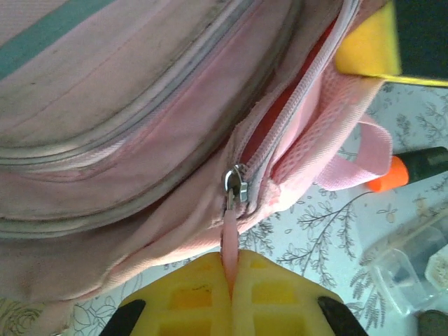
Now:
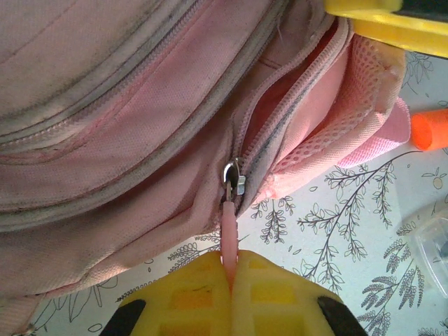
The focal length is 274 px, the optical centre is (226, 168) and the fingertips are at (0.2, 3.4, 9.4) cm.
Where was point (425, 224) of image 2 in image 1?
[381, 254]
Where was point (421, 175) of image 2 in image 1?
[376, 212]
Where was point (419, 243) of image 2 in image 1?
[378, 272]
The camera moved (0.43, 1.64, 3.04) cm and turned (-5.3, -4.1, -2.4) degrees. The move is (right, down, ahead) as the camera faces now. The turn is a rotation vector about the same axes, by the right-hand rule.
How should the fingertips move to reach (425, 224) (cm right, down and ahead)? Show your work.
In image 1: (381, 254)
Lens distortion: small
Corrected for the turn = (381, 254) rotated by (5.3, 4.1, 2.4) degrees = (400, 237)
Parallax in x = 400 - 425 = -25 px
Pixels from centre = 400 - 226 = 174 px
Depth = (focal length · move right - pixels from centre · move ahead) / parallax = (274 · 0.43 - 174 · 3.04) / (-25) = (117.82 - 528.96) / (-25) = -411.14 / (-25) = 16.4 cm
Right of the camera ≈ 12.1 cm
Down from the camera ≈ 3.4 cm
Offset = (right, down, depth) - fingertips = (12.1, 3.4, 16.4) - (0.2, 3.4, 9.4) = (11.9, 0.0, 7.0) cm
Between the fingers? no
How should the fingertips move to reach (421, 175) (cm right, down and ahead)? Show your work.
In image 1: (376, 212)
Lens distortion: small
Corrected for the turn = (376, 212) rotated by (5.3, 4.1, 2.4) degrees = (399, 194)
Parallax in x = 399 - 421 = -22 px
Pixels from centre = 399 - 226 = 173 px
Depth = (focal length · move right - pixels from centre · move ahead) / parallax = (274 · 0.43 - 173 · 3.04) / (-22) = (117.82 - 525.92) / (-22) = -408.1 / (-22) = 18.6 cm
Right of the camera = (x - centre x) · depth / focal length = (421 - 226) · 18.6 / 274 = 13.2 cm
Down from the camera = (y - centre y) · depth / focal length = (175 - 168) · 18.6 / 274 = 0.5 cm
Offset = (right, down, depth) - fingertips = (13.2, 0.5, 18.6) - (0.2, 3.4, 9.4) = (13.0, -2.9, 9.2) cm
Between the fingers? no
